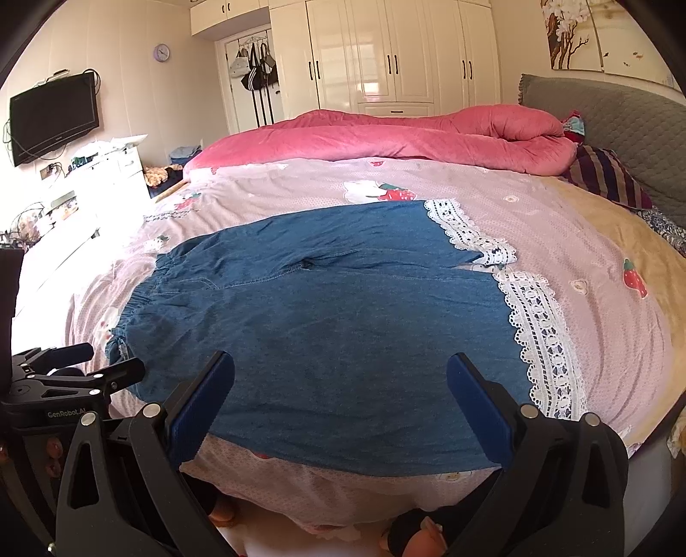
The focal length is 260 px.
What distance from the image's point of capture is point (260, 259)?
1.091 ft

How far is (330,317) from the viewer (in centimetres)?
24.0

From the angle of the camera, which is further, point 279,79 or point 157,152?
point 279,79

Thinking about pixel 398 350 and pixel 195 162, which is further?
pixel 195 162

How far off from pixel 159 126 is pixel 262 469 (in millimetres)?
2819

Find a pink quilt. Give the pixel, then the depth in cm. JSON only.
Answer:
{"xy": [386, 133], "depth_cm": 71.0}

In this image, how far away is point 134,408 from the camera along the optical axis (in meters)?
0.173

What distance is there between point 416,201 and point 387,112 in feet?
8.188

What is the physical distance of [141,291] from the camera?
0.943 ft

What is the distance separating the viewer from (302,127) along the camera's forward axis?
83.0 cm

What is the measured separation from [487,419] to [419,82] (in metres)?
2.960

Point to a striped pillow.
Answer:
[609, 176]

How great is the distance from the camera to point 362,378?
0.190m

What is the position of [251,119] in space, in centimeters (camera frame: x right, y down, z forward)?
(-122.0, -221.2, 290.9)

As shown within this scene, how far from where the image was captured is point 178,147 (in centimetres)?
205.4

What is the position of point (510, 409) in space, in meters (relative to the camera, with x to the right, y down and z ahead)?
(0.053, 0.040, 0.063)

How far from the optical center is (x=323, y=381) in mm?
190

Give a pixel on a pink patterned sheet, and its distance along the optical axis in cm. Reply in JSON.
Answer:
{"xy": [558, 240], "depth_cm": 30.8}

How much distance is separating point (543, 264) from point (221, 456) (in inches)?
16.31

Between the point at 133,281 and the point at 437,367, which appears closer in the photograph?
the point at 437,367
